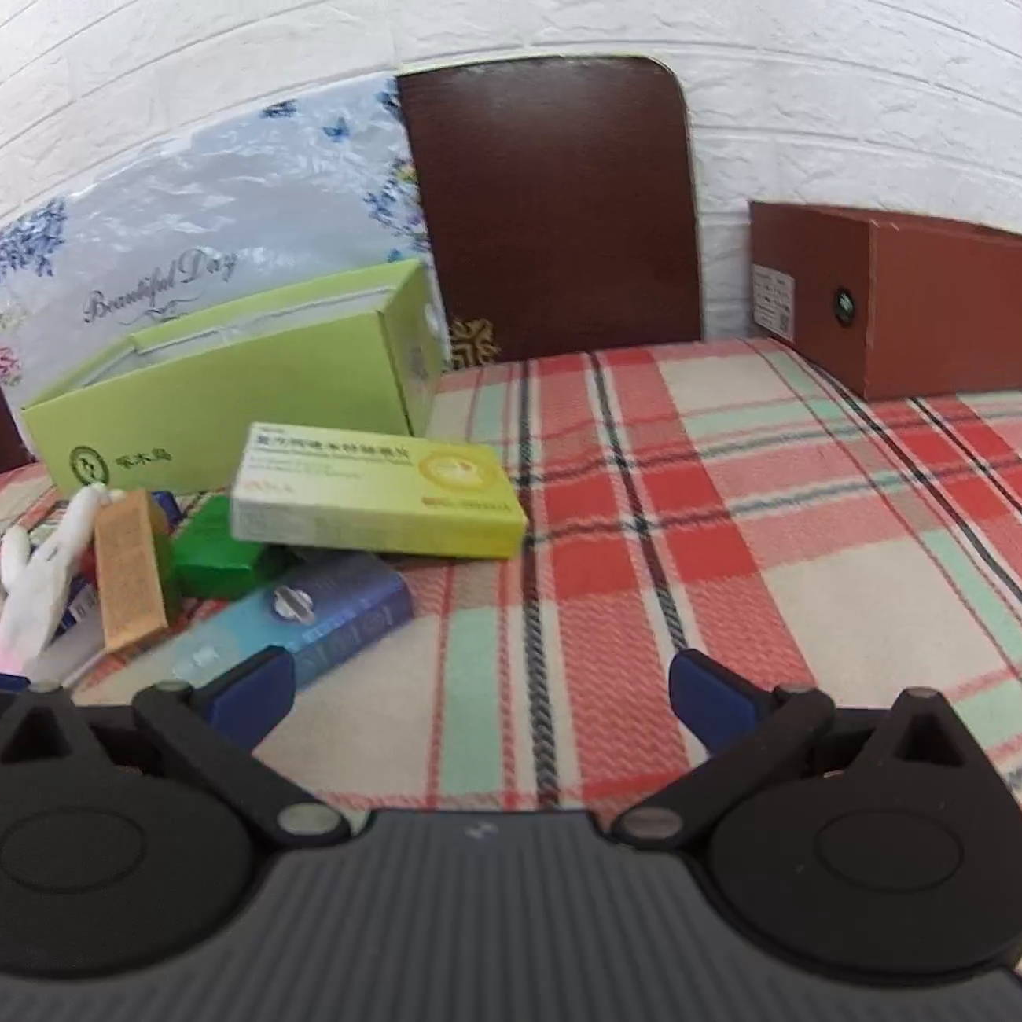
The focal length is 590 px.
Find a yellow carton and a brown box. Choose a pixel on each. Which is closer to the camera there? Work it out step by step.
Yellow carton: at (310, 487), depth ≈ 22.4 cm
Brown box: at (899, 303), depth ≈ 26.0 cm
Depths: 22.4 < 26.0
Closer: yellow carton
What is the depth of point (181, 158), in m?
0.371
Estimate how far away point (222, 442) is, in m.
0.325
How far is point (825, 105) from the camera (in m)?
0.346
